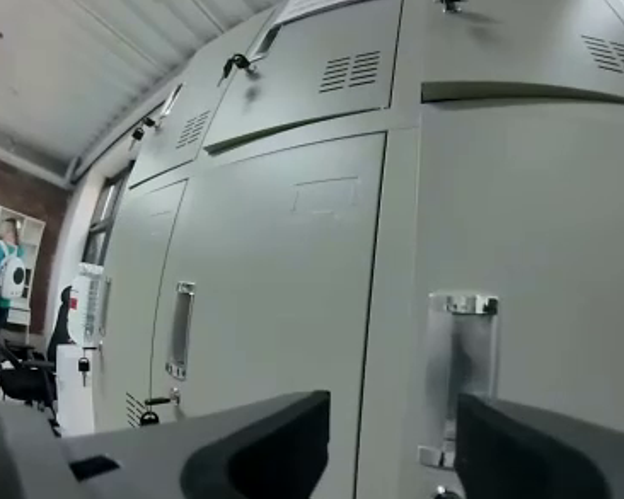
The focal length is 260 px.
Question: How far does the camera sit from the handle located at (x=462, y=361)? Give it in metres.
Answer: 0.131

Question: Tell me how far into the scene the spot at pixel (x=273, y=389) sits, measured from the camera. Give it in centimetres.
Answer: 20.2

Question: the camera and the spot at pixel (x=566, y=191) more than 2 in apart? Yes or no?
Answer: Yes.

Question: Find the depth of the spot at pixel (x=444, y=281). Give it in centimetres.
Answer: 15.3

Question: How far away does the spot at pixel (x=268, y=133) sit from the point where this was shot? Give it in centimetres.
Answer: 30.5

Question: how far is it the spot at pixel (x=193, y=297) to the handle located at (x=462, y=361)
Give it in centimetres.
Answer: 27.6

